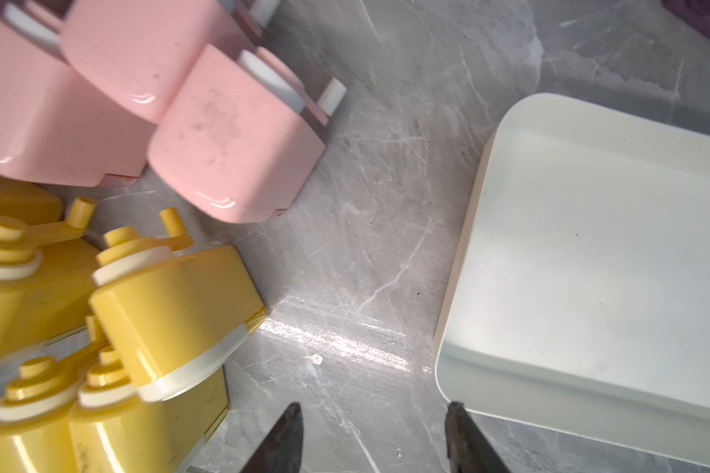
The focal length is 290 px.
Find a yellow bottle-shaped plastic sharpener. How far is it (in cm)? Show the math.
Location: (178, 310)
Endpoints: (141, 237), (213, 371)
Apparent size = √((213 − 141)² + (371 − 237)²) = 152 px
Real size ≈ 7.9 cm
Depth = focal length × real size / apparent size = 290 × 7.9 / 152 = 15.1 cm
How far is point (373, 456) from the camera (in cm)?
24.4
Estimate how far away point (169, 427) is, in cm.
17.5
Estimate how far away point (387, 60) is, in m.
0.20
